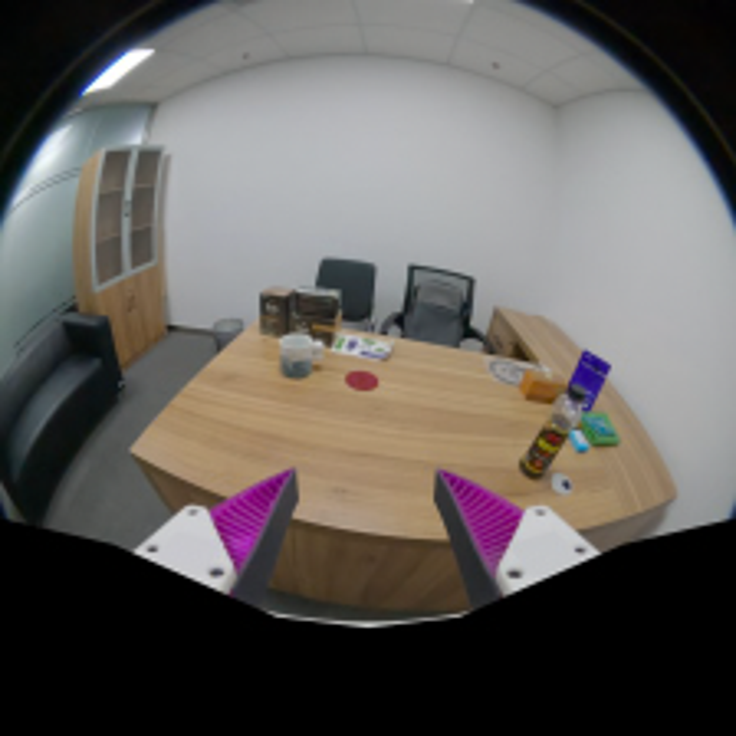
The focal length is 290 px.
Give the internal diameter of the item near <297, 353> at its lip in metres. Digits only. 0.082
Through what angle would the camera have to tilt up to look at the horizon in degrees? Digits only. 31
